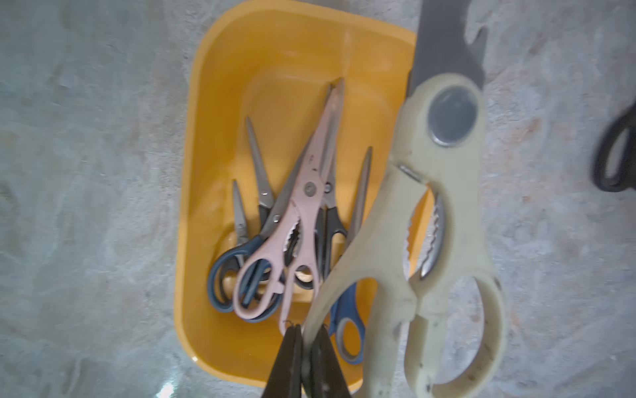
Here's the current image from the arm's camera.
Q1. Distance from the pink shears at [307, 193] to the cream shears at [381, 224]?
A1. 11.5cm

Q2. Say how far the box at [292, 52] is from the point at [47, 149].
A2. 23.3cm

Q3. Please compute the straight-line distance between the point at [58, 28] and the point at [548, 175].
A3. 44.1cm

